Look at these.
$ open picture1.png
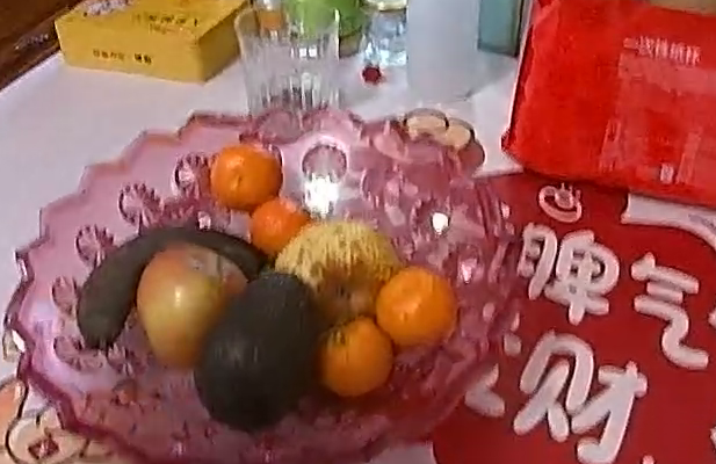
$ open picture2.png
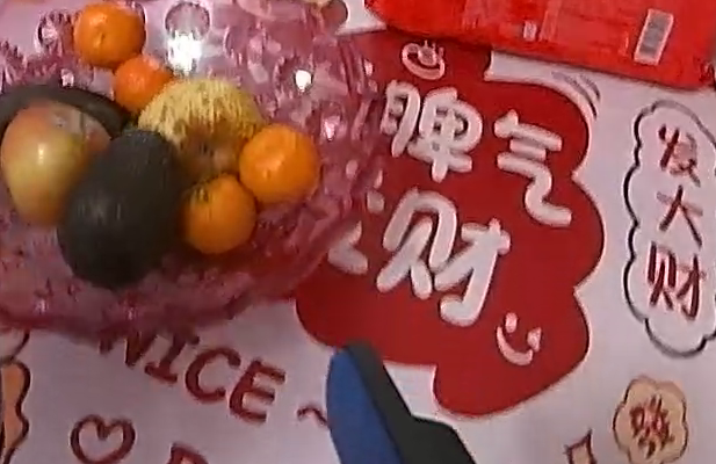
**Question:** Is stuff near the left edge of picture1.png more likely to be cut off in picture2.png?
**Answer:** Yes.

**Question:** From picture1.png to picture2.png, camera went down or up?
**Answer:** Down.

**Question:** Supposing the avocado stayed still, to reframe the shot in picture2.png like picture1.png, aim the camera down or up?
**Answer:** Up.

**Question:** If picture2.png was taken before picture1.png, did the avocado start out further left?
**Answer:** Yes.

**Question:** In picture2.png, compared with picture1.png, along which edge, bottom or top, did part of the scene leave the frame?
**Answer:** Top.

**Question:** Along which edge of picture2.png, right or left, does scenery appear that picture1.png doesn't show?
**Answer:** Right.

